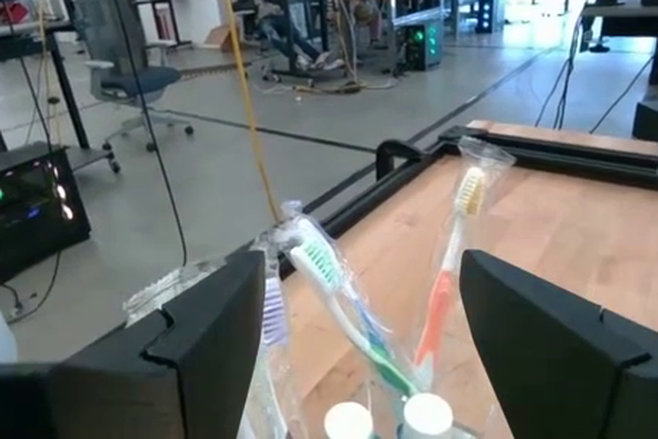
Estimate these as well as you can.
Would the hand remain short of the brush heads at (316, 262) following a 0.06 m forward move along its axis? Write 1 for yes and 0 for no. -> 1
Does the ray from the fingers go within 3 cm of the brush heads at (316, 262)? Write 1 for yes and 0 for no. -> 0
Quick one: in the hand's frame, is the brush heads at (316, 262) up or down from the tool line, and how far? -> down by 0.053 m
